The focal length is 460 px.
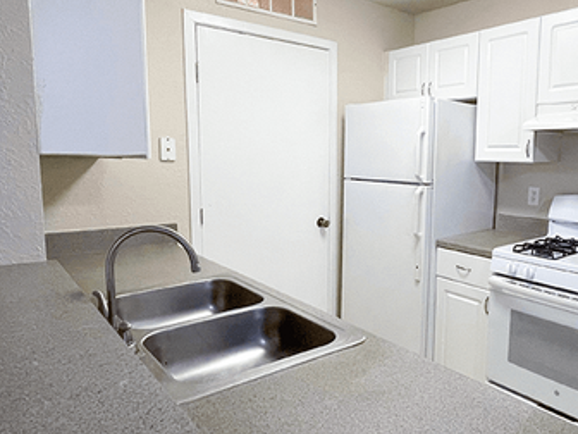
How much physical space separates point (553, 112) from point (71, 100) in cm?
204

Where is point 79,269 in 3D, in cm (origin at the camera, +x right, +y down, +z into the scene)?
(-79, 20, 197)

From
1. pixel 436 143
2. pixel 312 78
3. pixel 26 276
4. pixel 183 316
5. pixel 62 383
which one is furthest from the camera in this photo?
pixel 312 78

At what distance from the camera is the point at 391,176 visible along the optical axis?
8.17 ft

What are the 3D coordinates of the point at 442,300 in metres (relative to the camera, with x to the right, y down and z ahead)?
(0.85, 0.45, 2.36)

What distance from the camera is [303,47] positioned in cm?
269

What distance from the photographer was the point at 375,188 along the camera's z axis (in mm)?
2606

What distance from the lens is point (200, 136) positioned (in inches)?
97.5

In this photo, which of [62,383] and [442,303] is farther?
[442,303]

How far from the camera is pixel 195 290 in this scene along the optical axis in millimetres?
1732

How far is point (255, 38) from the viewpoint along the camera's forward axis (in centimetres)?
255

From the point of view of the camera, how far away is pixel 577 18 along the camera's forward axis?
190cm

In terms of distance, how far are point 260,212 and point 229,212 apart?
181mm

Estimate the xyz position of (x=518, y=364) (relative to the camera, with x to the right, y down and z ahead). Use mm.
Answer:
(1051, 666, 1925)

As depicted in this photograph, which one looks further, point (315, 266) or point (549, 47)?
point (315, 266)

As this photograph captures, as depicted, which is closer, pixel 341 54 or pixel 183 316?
pixel 183 316

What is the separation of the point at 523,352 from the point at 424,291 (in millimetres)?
619

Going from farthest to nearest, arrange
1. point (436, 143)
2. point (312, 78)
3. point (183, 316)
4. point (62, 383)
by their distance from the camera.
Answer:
point (312, 78)
point (436, 143)
point (183, 316)
point (62, 383)

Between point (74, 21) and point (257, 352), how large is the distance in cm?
126

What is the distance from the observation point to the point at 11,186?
4.49ft

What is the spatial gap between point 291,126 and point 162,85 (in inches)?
28.6

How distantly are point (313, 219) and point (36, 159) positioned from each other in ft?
5.59

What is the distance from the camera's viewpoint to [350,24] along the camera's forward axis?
284cm
